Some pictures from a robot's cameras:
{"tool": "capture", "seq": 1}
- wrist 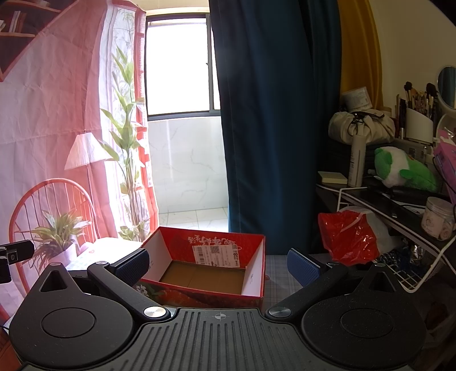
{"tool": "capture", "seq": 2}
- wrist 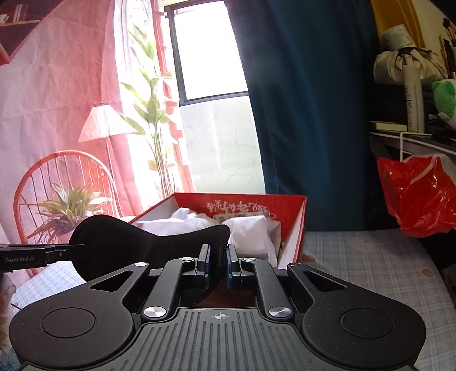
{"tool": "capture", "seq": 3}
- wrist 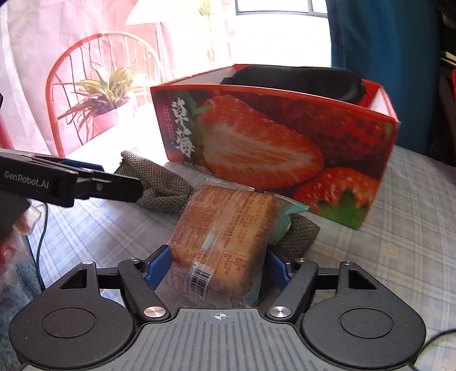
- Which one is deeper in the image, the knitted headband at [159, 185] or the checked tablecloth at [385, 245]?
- The knitted headband.
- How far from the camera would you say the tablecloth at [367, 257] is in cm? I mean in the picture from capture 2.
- 34.5 cm.
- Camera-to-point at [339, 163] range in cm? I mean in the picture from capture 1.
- 62.0 cm.
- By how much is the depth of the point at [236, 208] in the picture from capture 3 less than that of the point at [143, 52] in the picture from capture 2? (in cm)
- 64.9 cm.
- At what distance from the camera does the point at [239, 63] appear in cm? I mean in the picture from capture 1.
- 51.4 cm.
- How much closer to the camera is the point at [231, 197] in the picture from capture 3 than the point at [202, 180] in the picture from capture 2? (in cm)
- 208.8 cm.
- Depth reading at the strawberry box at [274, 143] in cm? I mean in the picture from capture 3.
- 20.1 cm.
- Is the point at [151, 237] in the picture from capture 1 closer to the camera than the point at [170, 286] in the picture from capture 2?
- No.
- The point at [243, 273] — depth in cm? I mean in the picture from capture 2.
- 9.1 cm.
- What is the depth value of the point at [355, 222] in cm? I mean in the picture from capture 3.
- 19.1 cm.
